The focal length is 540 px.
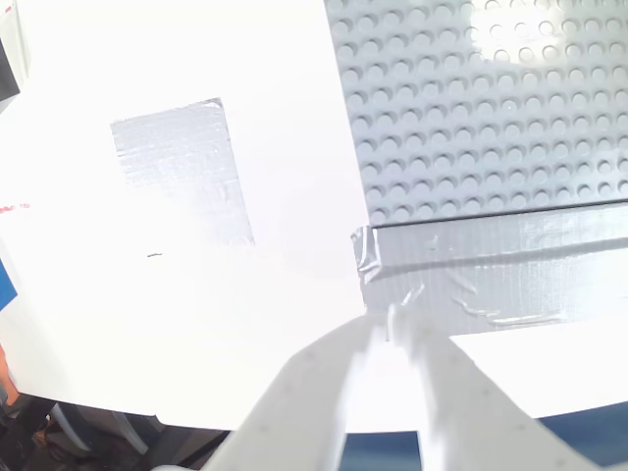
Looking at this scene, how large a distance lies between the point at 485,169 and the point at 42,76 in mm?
180

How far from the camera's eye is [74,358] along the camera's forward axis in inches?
10.24

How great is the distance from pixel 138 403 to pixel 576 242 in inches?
9.25

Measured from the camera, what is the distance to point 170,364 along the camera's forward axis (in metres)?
0.24

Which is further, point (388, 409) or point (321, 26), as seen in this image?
point (388, 409)

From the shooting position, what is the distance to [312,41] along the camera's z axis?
0.16 m

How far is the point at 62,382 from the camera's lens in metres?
0.28

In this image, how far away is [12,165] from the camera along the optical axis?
0.698 ft

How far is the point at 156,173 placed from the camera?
7.68 inches

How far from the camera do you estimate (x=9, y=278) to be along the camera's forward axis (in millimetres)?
245

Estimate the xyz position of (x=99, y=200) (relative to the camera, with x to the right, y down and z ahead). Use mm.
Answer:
(-98, -5, 207)

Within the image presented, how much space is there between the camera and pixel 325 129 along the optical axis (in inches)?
6.83

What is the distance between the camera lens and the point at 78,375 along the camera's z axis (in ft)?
0.87

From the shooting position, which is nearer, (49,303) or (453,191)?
(453,191)

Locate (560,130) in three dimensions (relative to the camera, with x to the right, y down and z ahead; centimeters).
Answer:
(7.3, -2.6, 15.3)

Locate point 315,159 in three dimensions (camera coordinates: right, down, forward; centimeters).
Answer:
(-0.5, -1.8, 17.9)

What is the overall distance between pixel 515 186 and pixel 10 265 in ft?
0.83

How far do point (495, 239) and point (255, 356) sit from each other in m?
0.11

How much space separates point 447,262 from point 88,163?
14.8 cm
